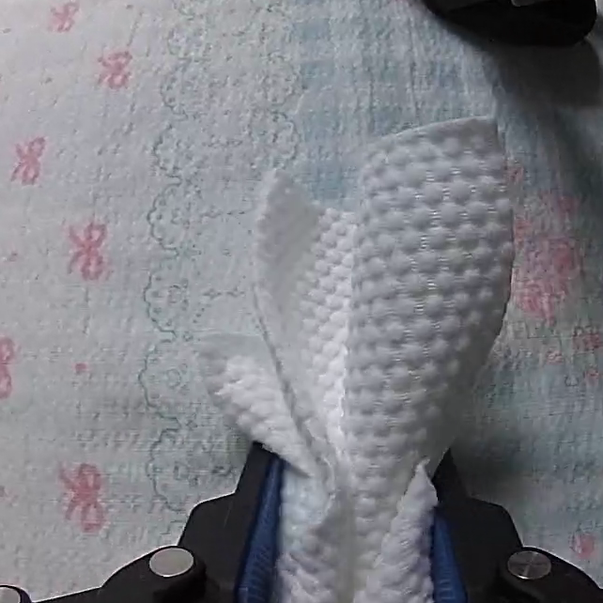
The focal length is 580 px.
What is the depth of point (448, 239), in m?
0.10
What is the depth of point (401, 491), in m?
0.10
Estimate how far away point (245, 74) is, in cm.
15.0
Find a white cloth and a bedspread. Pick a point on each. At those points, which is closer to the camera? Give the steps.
White cloth: at (398, 335), depth ≈ 9.8 cm
Bedspread: at (163, 16), depth ≈ 15.7 cm
Comparison: 9.8 < 15.7
Closer to the camera: white cloth
